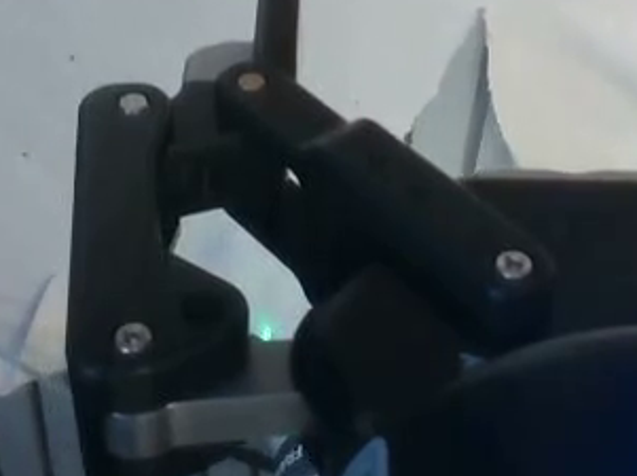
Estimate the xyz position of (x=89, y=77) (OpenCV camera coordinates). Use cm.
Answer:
(-12.6, -8.9, 71.3)

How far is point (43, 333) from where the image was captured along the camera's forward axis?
0.869 m

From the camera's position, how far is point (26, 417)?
0.981 metres

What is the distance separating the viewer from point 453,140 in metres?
0.721

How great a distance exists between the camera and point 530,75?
685 mm

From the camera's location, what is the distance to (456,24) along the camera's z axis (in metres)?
0.666

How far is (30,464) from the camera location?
1.029 meters

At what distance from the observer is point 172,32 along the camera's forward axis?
68.4 centimetres

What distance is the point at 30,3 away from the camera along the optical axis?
2.214ft

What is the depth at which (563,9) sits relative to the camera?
65.5 centimetres

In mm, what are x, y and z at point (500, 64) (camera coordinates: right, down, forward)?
(97, -93, 680)
